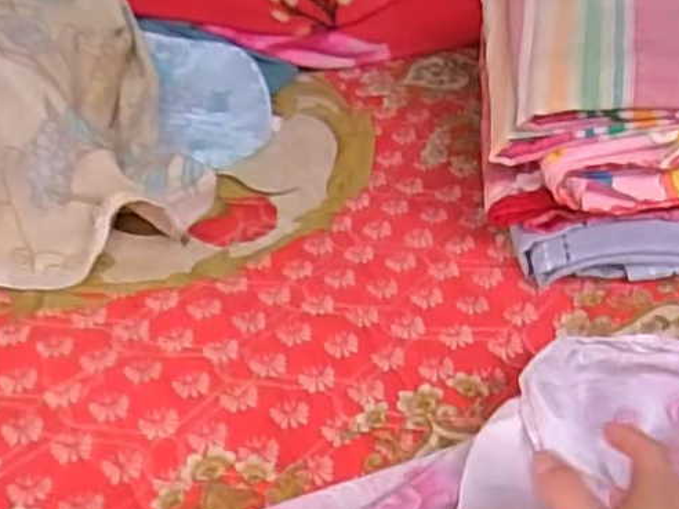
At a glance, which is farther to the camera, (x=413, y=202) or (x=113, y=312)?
(x=413, y=202)

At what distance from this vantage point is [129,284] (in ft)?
2.86

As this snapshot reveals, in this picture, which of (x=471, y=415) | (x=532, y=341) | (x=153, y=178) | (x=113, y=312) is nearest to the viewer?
(x=471, y=415)

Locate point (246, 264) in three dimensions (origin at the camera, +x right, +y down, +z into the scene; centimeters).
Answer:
(-9.4, 1.2, 89.5)

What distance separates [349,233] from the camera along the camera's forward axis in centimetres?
93.5

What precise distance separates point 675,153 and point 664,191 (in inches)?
1.45

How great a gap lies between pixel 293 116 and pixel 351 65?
167mm

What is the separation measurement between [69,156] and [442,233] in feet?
1.31

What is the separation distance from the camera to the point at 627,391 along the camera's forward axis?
24.67 inches

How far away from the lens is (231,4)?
1.26 meters

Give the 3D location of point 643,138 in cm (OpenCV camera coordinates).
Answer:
(27.2, -10.4, 74.5)

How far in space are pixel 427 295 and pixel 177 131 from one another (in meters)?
0.42

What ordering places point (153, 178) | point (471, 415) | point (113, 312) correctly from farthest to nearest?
point (153, 178)
point (113, 312)
point (471, 415)

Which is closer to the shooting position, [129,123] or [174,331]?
[174,331]

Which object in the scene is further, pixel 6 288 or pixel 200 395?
pixel 6 288

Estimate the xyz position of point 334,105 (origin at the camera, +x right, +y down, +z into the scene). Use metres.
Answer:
(-0.003, -0.198, 1.176)

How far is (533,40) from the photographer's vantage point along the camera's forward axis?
0.82m

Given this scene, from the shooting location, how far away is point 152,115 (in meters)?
1.02

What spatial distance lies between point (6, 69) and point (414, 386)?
0.53 m

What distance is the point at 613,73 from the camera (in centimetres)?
75.1

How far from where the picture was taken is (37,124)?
0.94m

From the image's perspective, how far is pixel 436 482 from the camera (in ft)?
1.88

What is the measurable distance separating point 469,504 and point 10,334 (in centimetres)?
48.1
